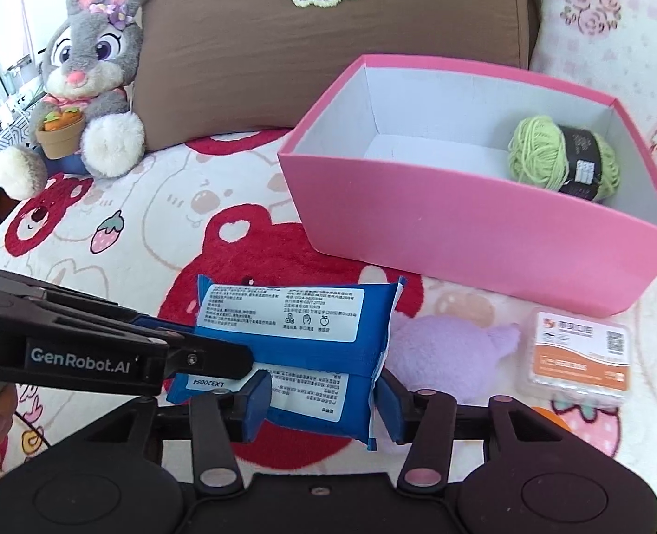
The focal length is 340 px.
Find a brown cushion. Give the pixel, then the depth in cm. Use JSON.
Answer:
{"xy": [300, 57], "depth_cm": 36.1}

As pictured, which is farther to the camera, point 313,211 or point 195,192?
point 195,192

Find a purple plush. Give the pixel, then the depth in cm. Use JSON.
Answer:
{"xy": [449, 354], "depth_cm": 20.3}

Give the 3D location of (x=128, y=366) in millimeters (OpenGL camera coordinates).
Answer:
(-61, -29, -90)

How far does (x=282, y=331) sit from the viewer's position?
0.16 meters

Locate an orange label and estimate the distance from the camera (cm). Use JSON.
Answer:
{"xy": [579, 359], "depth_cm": 18.0}

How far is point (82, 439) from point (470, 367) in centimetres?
20.4

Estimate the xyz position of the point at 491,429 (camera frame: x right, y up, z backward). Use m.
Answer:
(0.042, -0.040, -0.073)

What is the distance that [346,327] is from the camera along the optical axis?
15.0cm

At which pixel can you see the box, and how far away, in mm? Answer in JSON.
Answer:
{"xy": [463, 229], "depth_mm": 215}

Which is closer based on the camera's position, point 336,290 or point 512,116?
point 336,290

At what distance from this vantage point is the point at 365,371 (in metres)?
0.14

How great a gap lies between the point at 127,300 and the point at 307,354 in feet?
0.88

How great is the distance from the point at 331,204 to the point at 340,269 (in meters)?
0.07

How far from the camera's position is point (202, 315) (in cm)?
17.9

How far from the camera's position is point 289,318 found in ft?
0.54

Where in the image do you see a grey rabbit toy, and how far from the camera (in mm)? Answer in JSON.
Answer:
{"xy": [87, 85], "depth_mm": 414}

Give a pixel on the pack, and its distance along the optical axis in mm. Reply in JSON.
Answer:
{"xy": [295, 345], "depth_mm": 156}

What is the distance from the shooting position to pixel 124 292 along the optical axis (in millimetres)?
334

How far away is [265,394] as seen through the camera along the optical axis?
0.390ft

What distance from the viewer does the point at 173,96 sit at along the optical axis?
17.70 inches

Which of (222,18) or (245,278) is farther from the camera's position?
(222,18)

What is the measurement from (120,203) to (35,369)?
46.9 cm
